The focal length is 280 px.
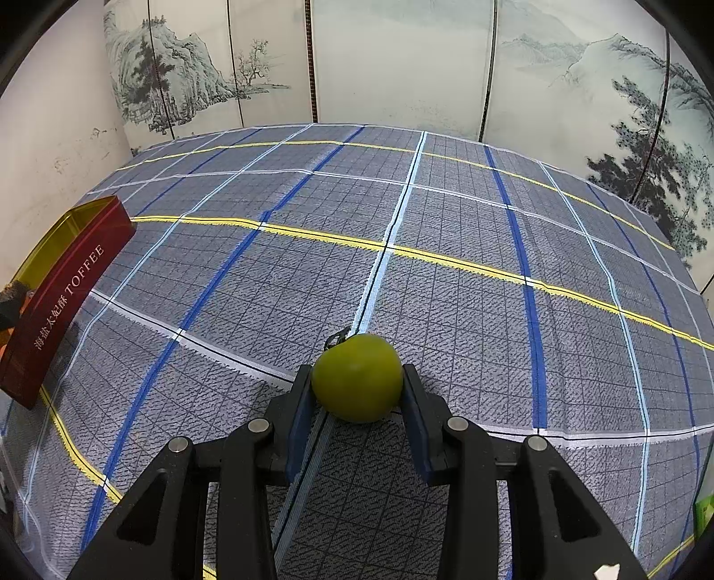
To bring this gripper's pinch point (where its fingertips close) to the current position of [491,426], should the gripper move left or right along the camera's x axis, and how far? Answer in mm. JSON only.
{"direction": "right", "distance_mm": 64}

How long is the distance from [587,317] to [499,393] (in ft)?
0.348

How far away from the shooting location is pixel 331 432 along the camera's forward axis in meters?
0.112

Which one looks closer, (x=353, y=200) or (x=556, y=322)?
(x=556, y=322)

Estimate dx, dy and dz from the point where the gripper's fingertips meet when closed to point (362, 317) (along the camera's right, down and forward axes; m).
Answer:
(0.003, -0.028, 0.023)

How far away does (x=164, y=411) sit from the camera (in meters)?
0.114

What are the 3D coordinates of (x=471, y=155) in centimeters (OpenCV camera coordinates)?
(16.8, -21.1, 32.7)

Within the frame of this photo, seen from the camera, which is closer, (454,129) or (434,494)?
(434,494)

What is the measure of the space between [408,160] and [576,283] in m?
0.235

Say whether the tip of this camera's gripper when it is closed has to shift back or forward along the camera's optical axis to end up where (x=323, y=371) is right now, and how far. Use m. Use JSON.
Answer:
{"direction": "back", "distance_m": 0.026}

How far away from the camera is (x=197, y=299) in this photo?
163 mm

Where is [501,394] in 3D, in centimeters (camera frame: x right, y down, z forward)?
(7.5, 4.7, 11.9)

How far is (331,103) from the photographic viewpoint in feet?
2.168

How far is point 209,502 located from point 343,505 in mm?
61

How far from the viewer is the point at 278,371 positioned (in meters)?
0.132

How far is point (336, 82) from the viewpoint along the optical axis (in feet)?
1.982

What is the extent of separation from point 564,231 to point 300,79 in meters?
0.846

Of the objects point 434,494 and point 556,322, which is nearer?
point 434,494

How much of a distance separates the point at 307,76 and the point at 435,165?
661mm

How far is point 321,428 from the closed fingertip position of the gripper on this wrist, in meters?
0.030

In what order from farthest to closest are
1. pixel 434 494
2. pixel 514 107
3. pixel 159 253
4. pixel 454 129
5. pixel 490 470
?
pixel 454 129 → pixel 514 107 → pixel 159 253 → pixel 434 494 → pixel 490 470

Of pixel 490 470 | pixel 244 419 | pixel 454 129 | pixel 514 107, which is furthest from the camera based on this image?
pixel 454 129

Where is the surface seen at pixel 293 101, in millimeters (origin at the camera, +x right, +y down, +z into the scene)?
(-200, -668, 714)

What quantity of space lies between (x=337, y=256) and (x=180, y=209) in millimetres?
207

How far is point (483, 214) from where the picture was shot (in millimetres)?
222

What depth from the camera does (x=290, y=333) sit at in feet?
0.480

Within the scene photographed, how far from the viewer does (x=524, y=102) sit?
1.539ft
